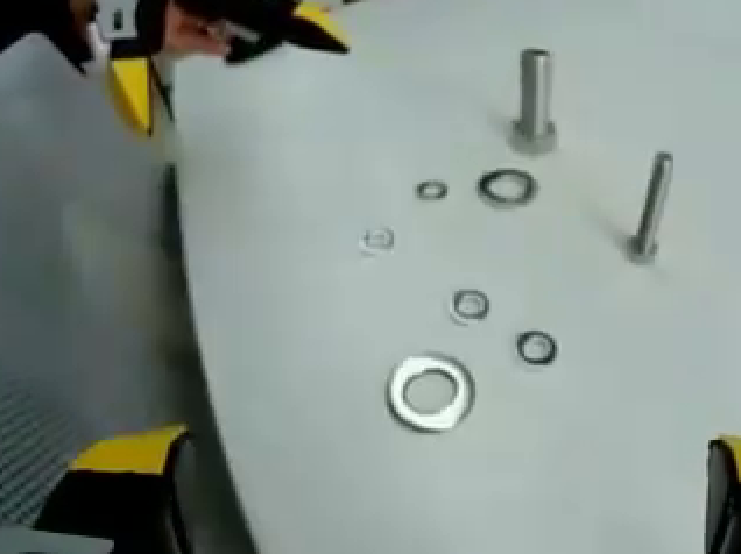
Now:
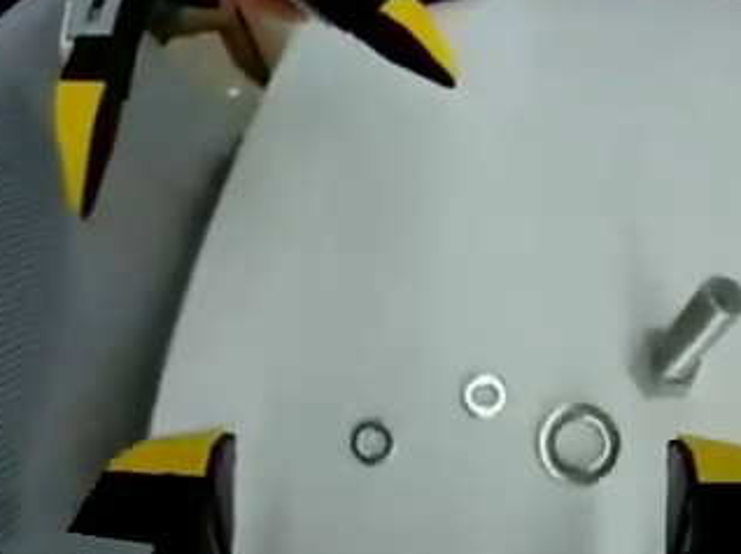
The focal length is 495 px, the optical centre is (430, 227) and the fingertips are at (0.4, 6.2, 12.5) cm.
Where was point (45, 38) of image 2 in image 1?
[42, 71]
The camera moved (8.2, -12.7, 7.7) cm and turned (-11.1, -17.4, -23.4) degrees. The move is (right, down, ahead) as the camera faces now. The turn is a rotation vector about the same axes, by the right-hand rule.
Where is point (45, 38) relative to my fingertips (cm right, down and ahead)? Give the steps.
Same point in image 1: (42, 71)
Lens distortion: noticeable, but triangulation still works here
With the camera's turn undone = (42, 71) rotated by (11.1, 17.4, 23.4) degrees = (316, -117)
Disparity in x = 316 - 45 = 271 px
Pixels from centre = 316 - 430 = -114 px
Depth = (focal length × move right - pixels from centre × move ahead) / disparity = (495 × 8.2 - (-114) × 7.7) / 271 = (4059 - (-877.8)) / 271 = 4936.8 / 271 = 18.2 cm
Right of the camera ≈ -19.7 cm
Down from the camera ≈ -9.7 cm
Offset = (right, down, depth) - fingertips = (-19.7, -9.7, 18.2) - (0.4, 6.2, 12.5) = (-20.1, -15.9, 5.7) cm
Would the fingertips close on that exact spot? no
